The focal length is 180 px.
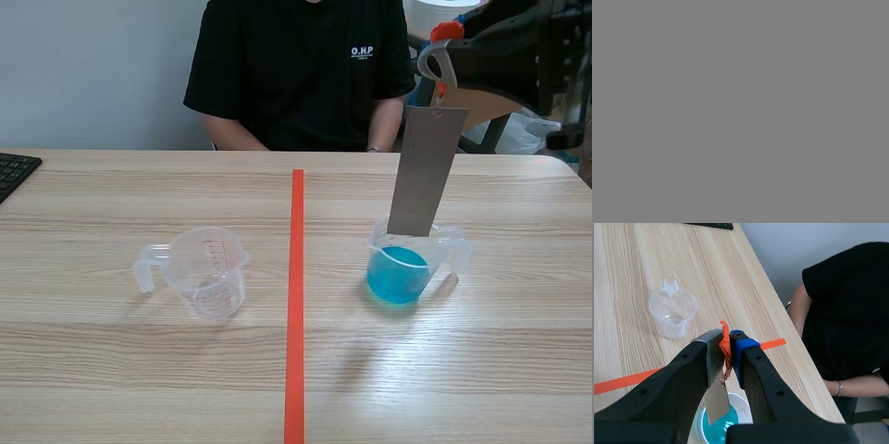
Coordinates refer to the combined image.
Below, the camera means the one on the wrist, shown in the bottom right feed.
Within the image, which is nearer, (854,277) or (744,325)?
(744,325)

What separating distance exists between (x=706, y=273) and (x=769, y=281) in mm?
224

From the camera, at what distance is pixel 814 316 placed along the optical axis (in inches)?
28.25

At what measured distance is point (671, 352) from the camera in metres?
0.405

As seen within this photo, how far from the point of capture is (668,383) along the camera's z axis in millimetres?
69

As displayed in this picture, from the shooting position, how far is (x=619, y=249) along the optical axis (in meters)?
0.480

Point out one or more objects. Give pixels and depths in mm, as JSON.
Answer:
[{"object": "small orange clip", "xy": [725, 342], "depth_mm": 115}]

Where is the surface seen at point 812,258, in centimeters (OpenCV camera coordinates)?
(32.7, -35.6, 85.5)

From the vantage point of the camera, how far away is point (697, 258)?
0.568 m

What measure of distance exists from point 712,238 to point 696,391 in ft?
2.164

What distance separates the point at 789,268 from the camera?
92.5 cm

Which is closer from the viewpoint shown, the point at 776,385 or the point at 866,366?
the point at 776,385

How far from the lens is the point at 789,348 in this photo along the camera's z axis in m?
0.534

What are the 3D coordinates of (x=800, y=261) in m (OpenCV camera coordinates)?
(0.277, -0.350, 0.880)

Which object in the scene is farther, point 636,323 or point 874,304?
point 874,304

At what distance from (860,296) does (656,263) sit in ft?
2.127

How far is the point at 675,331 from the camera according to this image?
1.236 ft

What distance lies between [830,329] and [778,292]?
0.467m
